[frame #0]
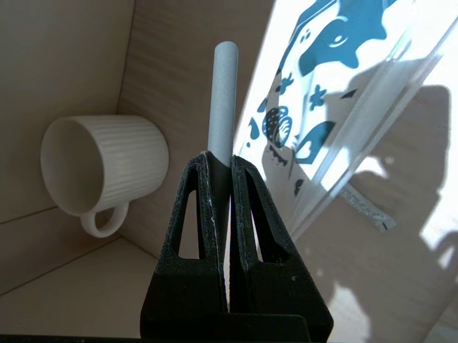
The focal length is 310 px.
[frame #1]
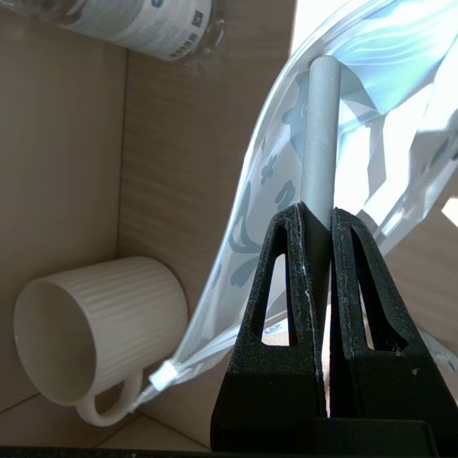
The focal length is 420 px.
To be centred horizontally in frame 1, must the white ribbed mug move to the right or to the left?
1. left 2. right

2.

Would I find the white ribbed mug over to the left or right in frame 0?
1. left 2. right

1.

